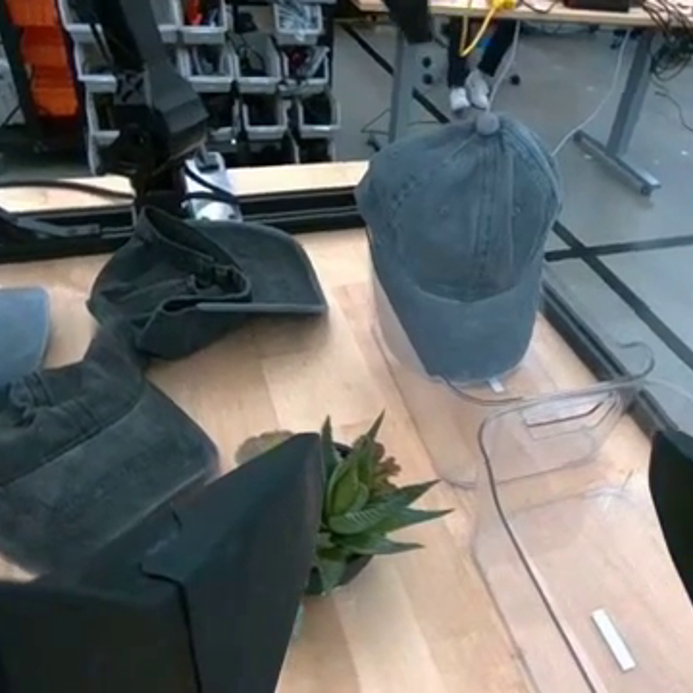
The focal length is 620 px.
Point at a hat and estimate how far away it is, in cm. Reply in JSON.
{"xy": [459, 243], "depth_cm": 43.5}
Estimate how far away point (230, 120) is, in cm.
228.2
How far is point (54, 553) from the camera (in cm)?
39.0
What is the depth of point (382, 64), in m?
4.043
